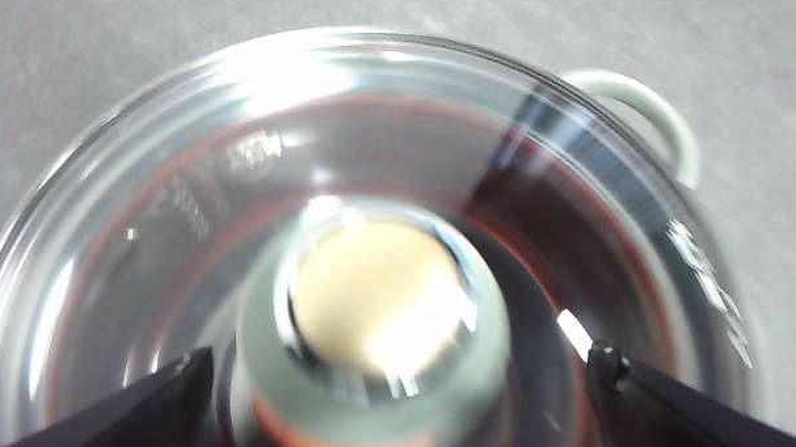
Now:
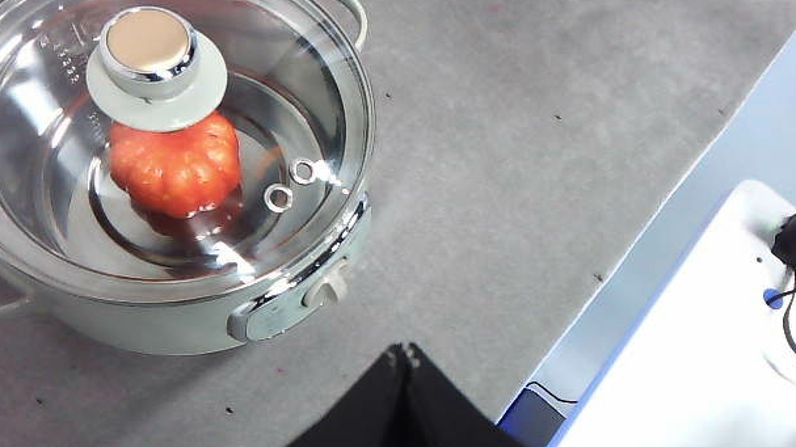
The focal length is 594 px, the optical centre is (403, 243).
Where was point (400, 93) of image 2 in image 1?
hidden
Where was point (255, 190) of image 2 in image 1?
hidden
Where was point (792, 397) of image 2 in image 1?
out of view
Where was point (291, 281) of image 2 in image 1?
out of view
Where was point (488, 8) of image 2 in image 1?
[779, 75]
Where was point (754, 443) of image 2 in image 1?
out of view
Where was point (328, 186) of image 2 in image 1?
out of view
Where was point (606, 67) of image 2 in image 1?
out of view
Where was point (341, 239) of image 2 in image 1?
out of view
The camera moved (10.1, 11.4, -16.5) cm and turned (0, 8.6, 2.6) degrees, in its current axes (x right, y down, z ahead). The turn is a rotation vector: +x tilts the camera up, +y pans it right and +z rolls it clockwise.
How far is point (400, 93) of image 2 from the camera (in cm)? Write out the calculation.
In image 1: hidden, so can't triangulate
Depth by eye ≈ 54.9 cm
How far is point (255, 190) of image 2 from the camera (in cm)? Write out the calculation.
In image 1: hidden, so can't triangulate
Depth by eye ≈ 46.3 cm
